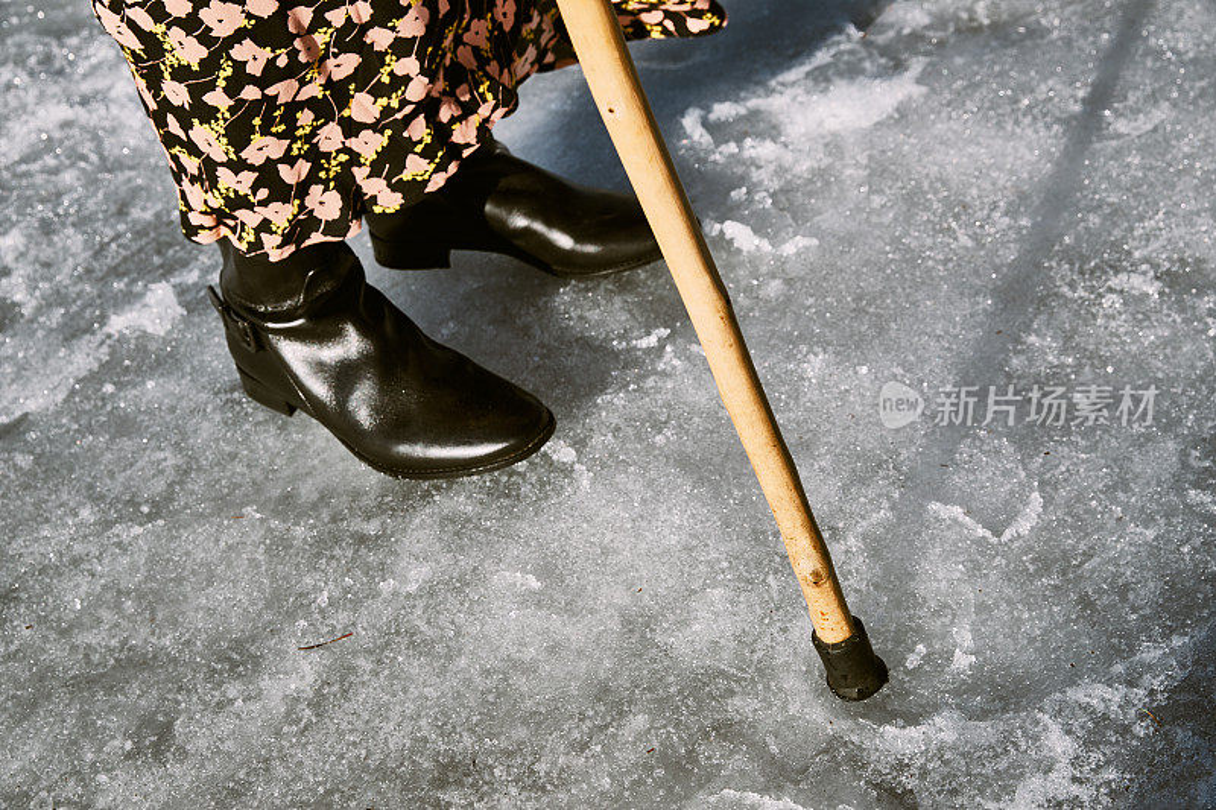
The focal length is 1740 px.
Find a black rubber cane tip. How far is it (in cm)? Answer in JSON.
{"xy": [851, 664], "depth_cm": 109.2}
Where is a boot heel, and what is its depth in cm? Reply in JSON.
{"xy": [409, 254], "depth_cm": 142.8}
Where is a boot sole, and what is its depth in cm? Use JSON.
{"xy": [392, 471], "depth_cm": 128.8}
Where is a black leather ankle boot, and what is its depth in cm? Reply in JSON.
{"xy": [367, 368], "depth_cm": 126.5}
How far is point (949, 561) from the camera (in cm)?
116.9
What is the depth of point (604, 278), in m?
1.408
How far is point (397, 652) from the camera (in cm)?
119.3
